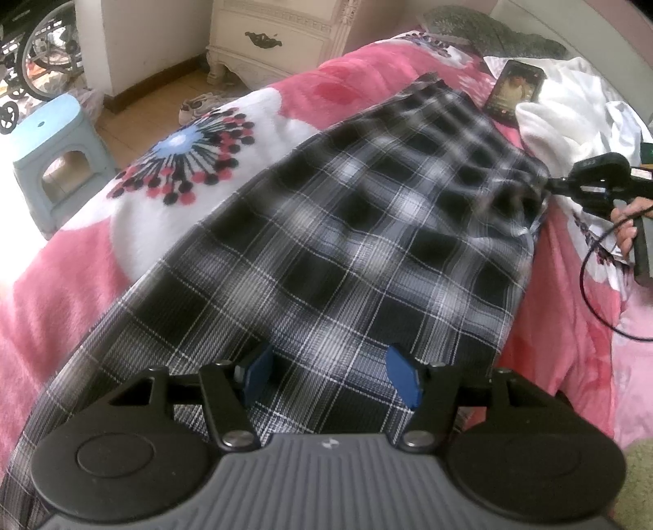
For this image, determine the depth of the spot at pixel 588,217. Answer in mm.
333 millimetres.
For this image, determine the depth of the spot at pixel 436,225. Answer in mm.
217 millimetres.
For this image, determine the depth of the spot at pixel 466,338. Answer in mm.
178 millimetres.
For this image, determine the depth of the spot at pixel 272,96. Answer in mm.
257 millimetres.
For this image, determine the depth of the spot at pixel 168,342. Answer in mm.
135 millimetres.
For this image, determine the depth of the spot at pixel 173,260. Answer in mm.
152 millimetres.
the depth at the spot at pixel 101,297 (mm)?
134 millimetres.
